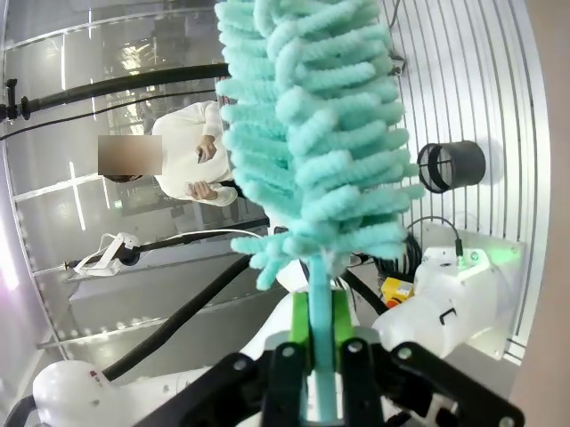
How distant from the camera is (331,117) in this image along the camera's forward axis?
101mm

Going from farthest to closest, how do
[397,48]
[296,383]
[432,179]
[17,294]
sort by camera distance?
[17,294] > [397,48] > [432,179] > [296,383]

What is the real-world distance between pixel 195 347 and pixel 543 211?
258.7cm

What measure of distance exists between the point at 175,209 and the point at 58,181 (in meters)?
0.911

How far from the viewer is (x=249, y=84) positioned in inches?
4.61

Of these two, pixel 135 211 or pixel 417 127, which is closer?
pixel 417 127

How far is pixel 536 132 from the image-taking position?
1.135 feet

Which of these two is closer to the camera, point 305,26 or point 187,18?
point 305,26

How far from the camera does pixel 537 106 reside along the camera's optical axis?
1.086 ft

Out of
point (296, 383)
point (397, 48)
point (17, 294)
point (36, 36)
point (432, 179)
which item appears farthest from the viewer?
point (17, 294)

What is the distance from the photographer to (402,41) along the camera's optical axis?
53.8 cm

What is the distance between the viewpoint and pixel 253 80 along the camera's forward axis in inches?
4.62

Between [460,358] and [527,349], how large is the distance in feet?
0.969

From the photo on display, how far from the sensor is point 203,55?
85.53 inches

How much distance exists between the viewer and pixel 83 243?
2.087 meters

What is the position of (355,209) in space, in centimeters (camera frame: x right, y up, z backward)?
(2.7, 0.4, -10.7)

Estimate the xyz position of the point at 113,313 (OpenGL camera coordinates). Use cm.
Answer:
(-134.8, -75.5, -236.4)

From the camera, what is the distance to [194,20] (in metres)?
2.048

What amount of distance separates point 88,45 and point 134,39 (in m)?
0.345

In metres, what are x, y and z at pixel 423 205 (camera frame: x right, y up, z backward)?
(0.295, 0.032, -0.607)

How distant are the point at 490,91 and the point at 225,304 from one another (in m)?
2.416

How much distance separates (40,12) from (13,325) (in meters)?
2.358

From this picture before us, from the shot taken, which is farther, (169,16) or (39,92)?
(169,16)
